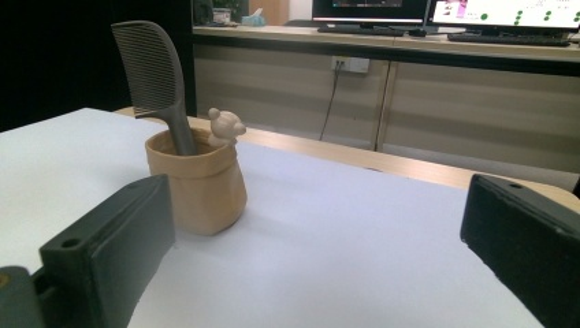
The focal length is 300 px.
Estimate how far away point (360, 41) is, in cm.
125.3
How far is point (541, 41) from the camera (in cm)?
117.1
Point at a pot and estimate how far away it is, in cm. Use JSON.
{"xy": [199, 181], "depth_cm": 24.2}
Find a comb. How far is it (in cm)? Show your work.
Pixel: (153, 75)
Edge pixels: (130, 95), (182, 81)
Span in pixels = sqrt((182 - 130)^2 + (95 - 81)^2) = 54 px
True span ≈ 5.0 cm
Depth = focal length * true span / span in pixels = 300 * 5.0 / 54 = 27.8 cm
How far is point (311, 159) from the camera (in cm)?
40.7
